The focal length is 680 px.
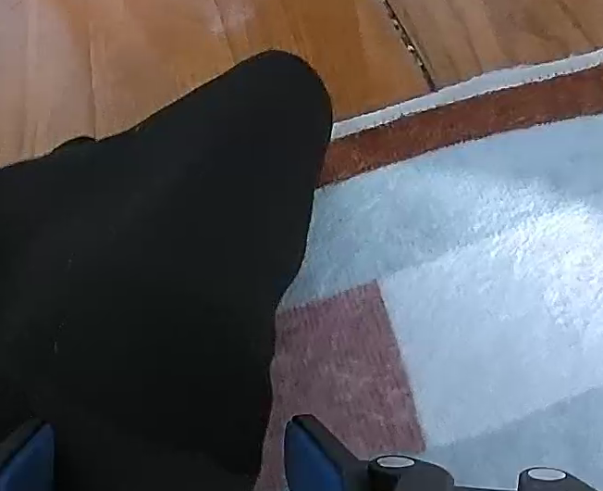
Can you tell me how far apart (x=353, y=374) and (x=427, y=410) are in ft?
0.09

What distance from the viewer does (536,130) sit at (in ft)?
0.79

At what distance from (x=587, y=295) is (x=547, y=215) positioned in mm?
32

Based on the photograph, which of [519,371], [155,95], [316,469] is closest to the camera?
[316,469]

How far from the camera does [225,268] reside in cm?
17.0

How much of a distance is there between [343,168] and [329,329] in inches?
2.51

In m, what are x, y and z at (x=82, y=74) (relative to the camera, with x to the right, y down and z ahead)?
(-0.108, -0.088, 0.331)

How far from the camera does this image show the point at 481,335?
0.714 ft

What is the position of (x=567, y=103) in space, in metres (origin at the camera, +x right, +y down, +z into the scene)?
(0.101, -0.053, 0.243)

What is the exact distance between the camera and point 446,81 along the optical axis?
10.37 inches

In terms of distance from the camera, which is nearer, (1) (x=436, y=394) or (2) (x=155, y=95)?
(1) (x=436, y=394)

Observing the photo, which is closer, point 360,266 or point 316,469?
point 316,469

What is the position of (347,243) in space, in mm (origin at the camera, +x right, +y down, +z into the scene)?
(16, -1, 245)

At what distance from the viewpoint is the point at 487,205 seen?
9.30 inches

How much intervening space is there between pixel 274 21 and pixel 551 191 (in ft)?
0.49

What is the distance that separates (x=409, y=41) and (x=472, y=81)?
3.5cm

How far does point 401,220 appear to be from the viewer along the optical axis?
0.24 m

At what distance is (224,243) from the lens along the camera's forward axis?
17.3 centimetres

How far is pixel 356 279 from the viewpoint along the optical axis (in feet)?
0.78

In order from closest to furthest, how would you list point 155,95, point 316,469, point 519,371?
point 316,469 < point 519,371 < point 155,95

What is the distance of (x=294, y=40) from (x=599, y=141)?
0.14m

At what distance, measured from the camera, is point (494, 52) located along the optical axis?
0.26m

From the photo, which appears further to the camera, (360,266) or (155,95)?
(155,95)
